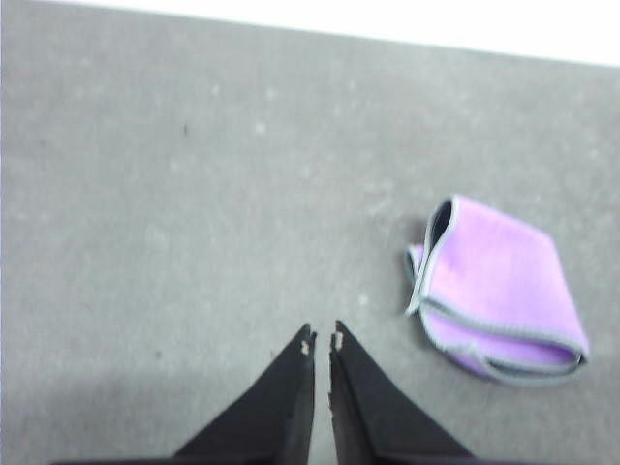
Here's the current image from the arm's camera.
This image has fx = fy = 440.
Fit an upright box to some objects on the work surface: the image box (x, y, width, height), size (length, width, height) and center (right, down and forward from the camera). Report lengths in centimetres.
1. purple folded cloth: [406, 196, 183, 189]; [14.0, 12.8, 5.0]; [14.4, 4.4, 34.3] cm

